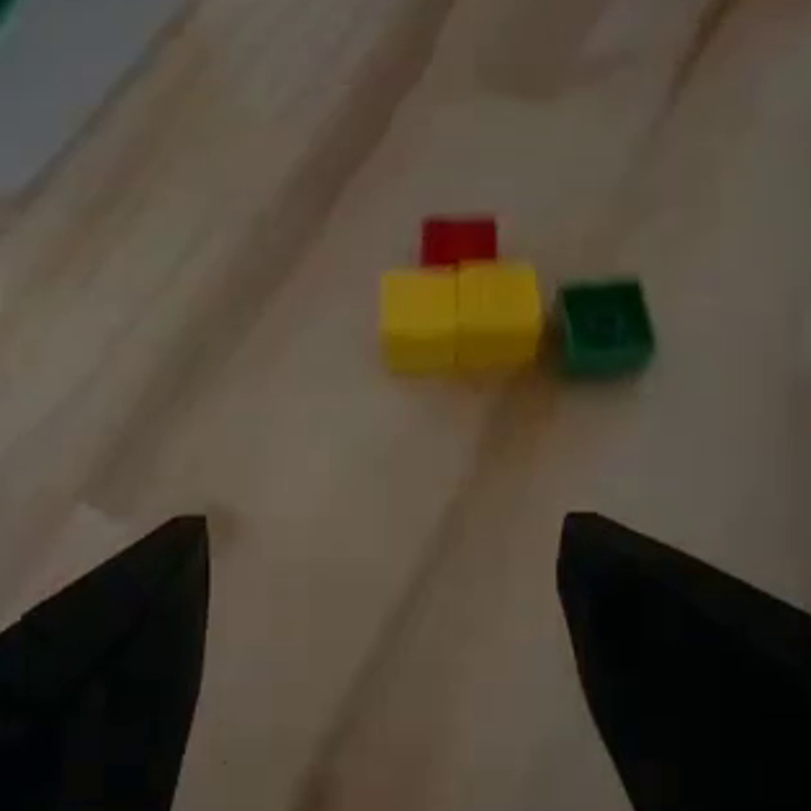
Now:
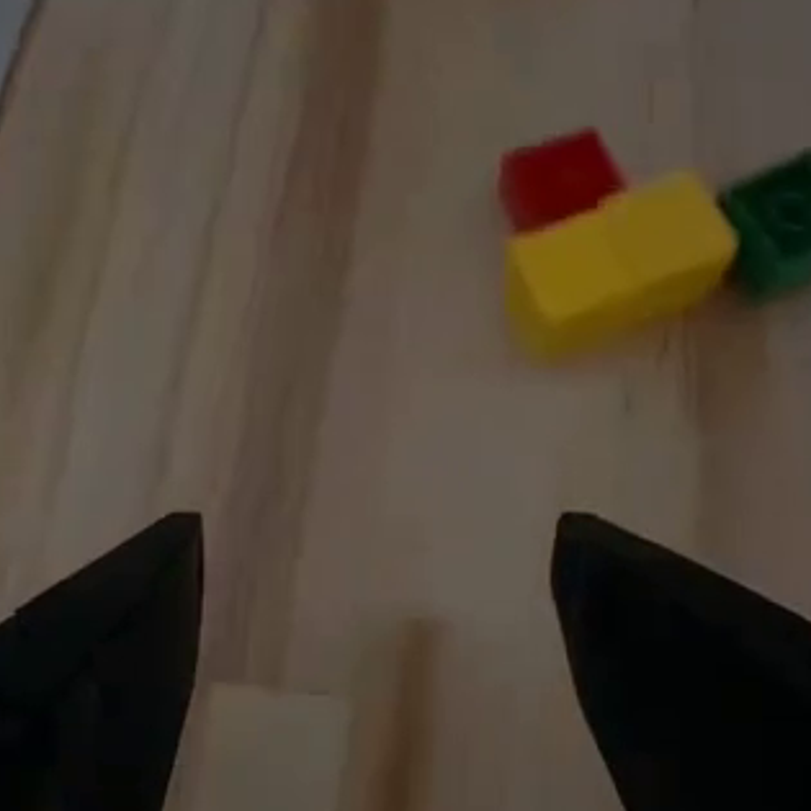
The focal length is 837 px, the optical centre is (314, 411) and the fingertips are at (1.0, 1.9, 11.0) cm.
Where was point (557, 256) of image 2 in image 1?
[410, 290]
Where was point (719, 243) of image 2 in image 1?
[527, 316]
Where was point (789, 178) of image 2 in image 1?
[612, 294]
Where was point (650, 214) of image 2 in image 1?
[489, 282]
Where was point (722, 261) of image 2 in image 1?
[530, 334]
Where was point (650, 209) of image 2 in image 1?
[491, 279]
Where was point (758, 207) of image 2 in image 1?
[581, 307]
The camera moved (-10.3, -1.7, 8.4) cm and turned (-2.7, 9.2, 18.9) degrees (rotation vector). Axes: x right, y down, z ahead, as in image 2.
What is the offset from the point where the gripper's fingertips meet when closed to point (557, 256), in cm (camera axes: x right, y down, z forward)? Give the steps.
In image 1: (410, 290)
Lens distortion: small
Corrected for the turn = (410, 290) rotated by (2.7, -9.2, -18.9) degrees = (227, 248)
Disparity in x = 227 - 557 = -330 px
Pixels from centre = 227 - 314 = -87 px
Depth = (focal length * move right - pixels from centre * move ahead) / disparity = (837 * (-10.3) - (-87) * 8.4) / (-330) = (-8621.1 - (-730.8)) / (-330) = -7890.3 / (-330) = 23.9 cm
Right of the camera = (x - centre x) * depth / focal length = (557 - 314) * 23.9 / 837 = 6.9 cm
Down from the camera = (y - centre y) * depth / focal length = (256 - 411) * 23.9 / 837 = -4.4 cm
Offset = (right, down, depth) - fingertips = (6.9, -4.4, 23.9) - (1.0, 1.9, 11.0) = (5.9, -6.3, 12.9) cm
Between the fingers? no
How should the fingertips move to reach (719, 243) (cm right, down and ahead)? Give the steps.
In image 1: (527, 316)
Lens distortion: small
Corrected for the turn = (527, 316) rotated by (2.7, -9.2, -18.9) degrees = (344, 238)
Disparity in x = 344 - 719 = -375 px
Pixels from centre = 344 - 314 = 30 px
Depth = (focal length * move right - pixels from centre * move ahead) / disparity = (837 * (-10.3) - 30 * 8.4) / (-375) = (-8621.1 - 252) / (-375) = -8873.1 / (-375) = 23.7 cm
Right of the camera = (x - centre x) * depth / focal length = (719 - 314) * 23.7 / 837 = 11.5 cm
Down from the camera = (y - centre y) * depth / focal length = (243 - 411) * 23.7 / 837 = -4.8 cm
Offset = (right, down, depth) - fingertips = (11.5, -4.8, 23.7) - (1.0, 1.9, 11.0) = (10.5, -6.7, 12.7) cm
Between the fingers? no
